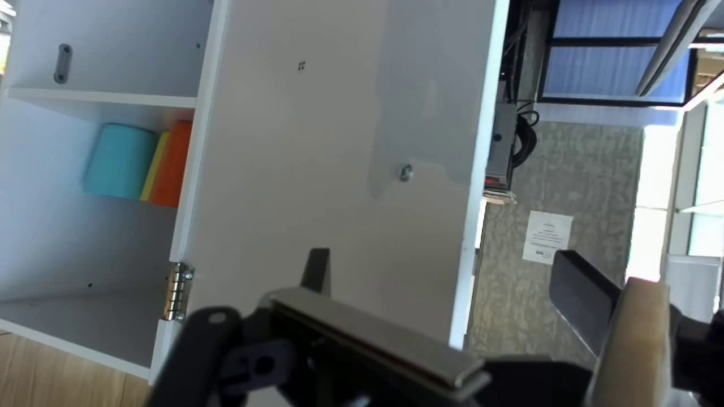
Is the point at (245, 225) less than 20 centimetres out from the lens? Nope.
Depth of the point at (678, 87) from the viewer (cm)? 186.2 centimetres.
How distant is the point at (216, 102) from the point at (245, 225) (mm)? 101 millimetres.
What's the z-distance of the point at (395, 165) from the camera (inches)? 10.8 inches.
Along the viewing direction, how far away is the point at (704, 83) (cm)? 201.3 centimetres.
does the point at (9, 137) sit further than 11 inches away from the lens Yep.
